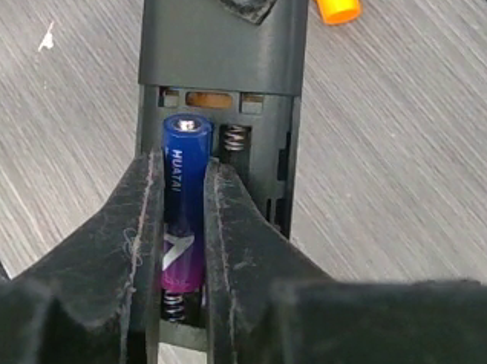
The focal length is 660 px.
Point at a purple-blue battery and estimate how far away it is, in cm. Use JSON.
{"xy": [187, 130], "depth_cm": 13.9}
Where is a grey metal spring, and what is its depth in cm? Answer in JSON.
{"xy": [178, 311], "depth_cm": 13.8}
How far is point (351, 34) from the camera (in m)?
0.448
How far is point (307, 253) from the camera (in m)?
0.405
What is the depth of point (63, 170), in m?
0.432
